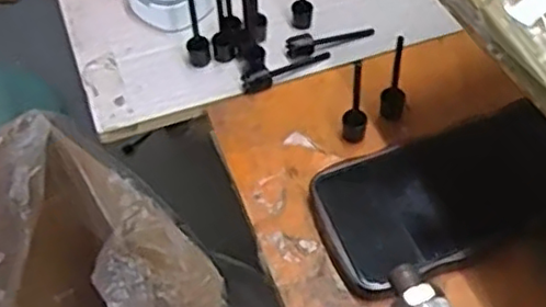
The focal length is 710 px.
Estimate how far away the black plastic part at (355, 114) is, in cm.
40.5
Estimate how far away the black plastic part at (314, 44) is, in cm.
47.3
